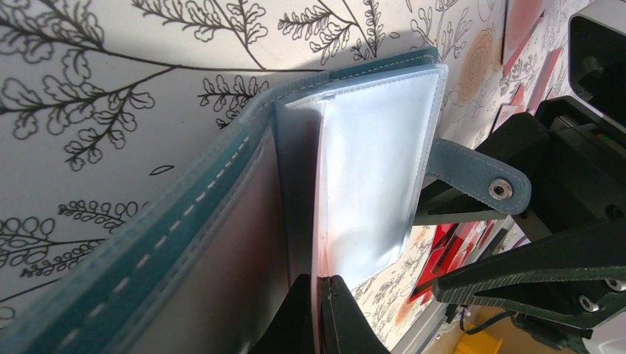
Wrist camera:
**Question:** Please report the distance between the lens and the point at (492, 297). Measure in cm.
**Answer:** approximately 14.1 cm

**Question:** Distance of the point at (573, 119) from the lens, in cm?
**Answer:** approximately 16.0 cm

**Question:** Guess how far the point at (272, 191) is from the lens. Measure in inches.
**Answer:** approximately 3.6 in

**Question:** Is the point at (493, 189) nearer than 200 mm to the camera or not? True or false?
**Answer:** true

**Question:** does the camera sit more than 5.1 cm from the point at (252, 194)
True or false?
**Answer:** true

